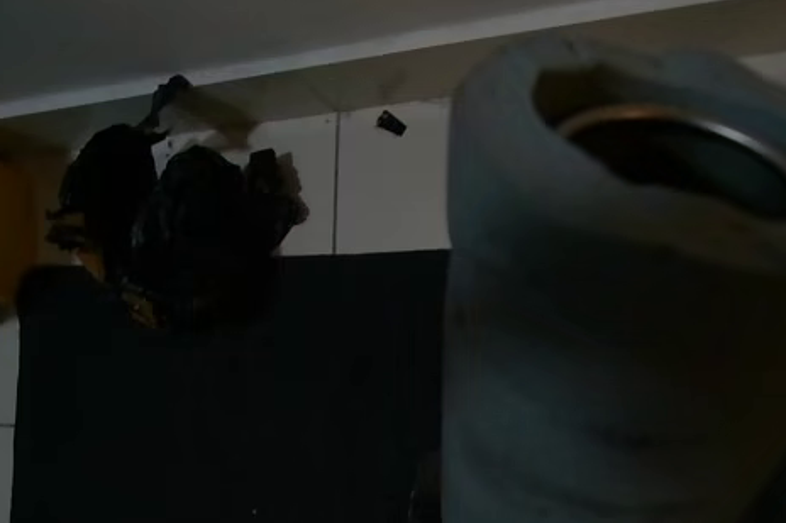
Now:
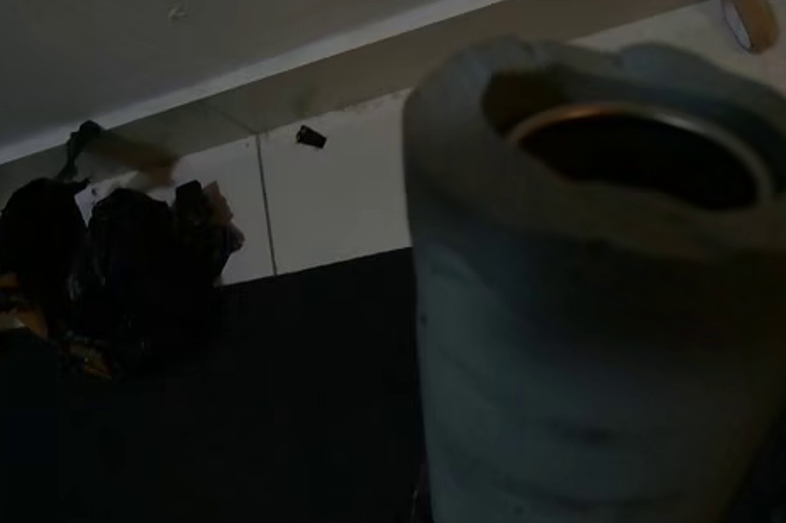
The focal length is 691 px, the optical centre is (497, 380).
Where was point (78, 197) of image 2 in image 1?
[155, 147]
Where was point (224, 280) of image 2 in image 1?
[282, 251]
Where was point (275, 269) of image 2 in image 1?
[334, 249]
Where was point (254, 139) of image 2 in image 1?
[335, 117]
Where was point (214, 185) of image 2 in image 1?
[288, 156]
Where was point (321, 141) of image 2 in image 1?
[400, 129]
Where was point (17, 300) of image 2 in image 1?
[81, 240]
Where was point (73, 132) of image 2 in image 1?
[161, 84]
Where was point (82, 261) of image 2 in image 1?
[148, 211]
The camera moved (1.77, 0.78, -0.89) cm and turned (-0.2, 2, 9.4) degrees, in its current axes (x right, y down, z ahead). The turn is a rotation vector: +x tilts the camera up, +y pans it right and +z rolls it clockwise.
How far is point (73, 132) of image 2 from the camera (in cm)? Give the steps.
Match in image 1: (161, 84)
Lens distortion: small
Corrected for the turn = (161, 84) rotated by (0.2, -2, -9.4) degrees = (85, 138)
Shift in x = 85 - 73 = 12 px
Pixels from centre = 85 - 497 = -412 px
Depth = (focal length × move right - pixels from centre × move ahead) / shift = (691 × 1.77 - (-412) × (-0.89)) / 12 = (1223.07 - 366.68) / 12 = 856.39 / 12 = 71.4 cm
